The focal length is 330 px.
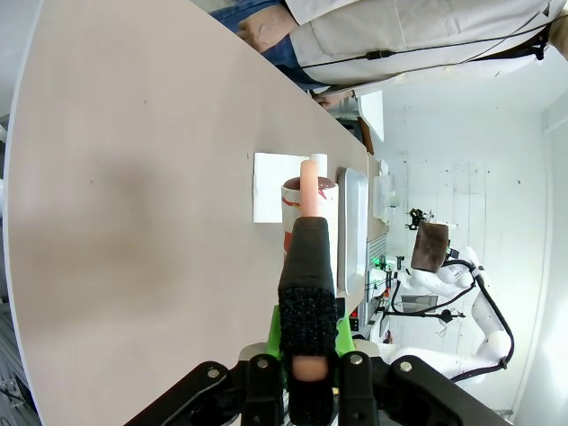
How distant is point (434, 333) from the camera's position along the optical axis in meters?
3.478

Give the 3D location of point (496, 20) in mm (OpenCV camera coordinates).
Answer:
(452, -413, 502)

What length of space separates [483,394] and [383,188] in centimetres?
319.6

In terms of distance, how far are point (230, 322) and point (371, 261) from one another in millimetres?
2117

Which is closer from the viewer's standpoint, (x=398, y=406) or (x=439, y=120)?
(x=398, y=406)

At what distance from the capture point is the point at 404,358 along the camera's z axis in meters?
0.096

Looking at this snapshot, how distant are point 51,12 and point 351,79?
66.5 cm

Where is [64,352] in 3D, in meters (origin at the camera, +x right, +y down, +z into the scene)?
(-0.176, 0.111, 0.202)

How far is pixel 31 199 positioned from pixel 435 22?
715 mm

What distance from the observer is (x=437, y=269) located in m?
0.970

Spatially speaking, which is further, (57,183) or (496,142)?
(496,142)

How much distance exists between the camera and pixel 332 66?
0.680 meters

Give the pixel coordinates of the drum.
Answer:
[330, 217]

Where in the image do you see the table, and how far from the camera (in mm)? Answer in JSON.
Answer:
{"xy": [131, 179], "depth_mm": 274}

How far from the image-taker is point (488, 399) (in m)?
3.137

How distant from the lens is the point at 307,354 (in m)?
0.103

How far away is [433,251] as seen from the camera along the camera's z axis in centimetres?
98.0

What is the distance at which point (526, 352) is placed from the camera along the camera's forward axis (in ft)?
9.647

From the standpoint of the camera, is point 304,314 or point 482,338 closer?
point 304,314
